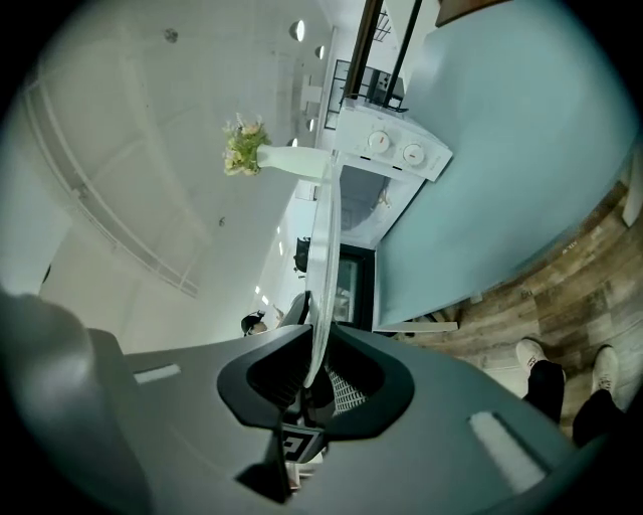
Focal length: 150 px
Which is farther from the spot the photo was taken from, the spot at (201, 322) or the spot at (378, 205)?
The spot at (201, 322).

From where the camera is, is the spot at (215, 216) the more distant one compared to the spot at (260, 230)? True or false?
False.

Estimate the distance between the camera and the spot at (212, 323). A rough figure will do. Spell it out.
Two hundred fifty-seven centimetres.

